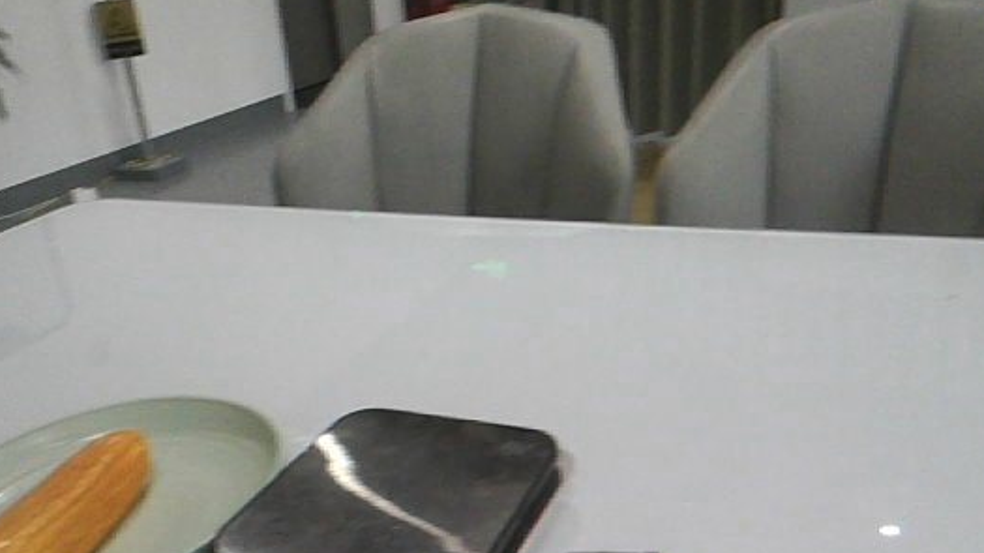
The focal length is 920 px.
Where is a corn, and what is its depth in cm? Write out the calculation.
Position in the image: (34, 546)
Edges: (32, 491), (93, 552)
Apparent size = √((93 − 32)² + (552 − 491)²) = 86 px
Physical size ≈ 4.3 cm
Depth = focal length × physical size ÷ apparent size = 920 × 4.3 ÷ 86 = 46.0 cm
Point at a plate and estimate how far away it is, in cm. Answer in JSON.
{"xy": [214, 452], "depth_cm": 56.9}
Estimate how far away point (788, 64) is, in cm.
109.1
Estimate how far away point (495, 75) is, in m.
1.233
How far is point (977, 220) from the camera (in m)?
1.029
